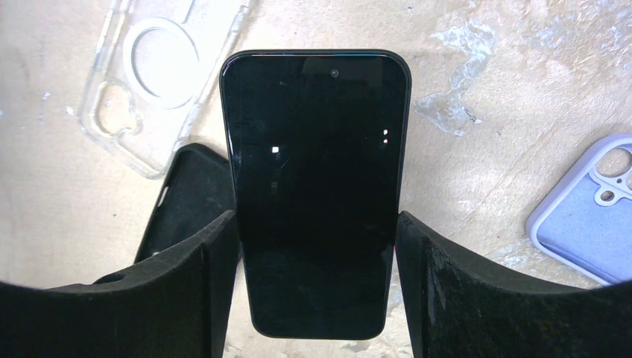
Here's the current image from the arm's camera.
Checking: how far is pixel <434, 168> from my camera right now?
Measured from the camera, pixel <434, 168> is 0.197 m away.

How far is pixel <51, 62> from where the picture was taken?
Relative to the camera, pixel <51, 62> sits at a depth of 0.232 m.

What's the camera's distance to pixel <72, 298>?
The distance between the camera and pixel <72, 298> comes out to 0.047 m.

camera to pixel <115, 145> distance pls
From the lens, pixel <115, 145> is about 0.244 m away.

At what distance from the camera does pixel <125, 262> appear?
Pixel <125, 262> is at a depth of 0.286 m.

Say the depth of pixel <580, 192>.
The camera sees pixel <580, 192> at a depth of 0.179 m.

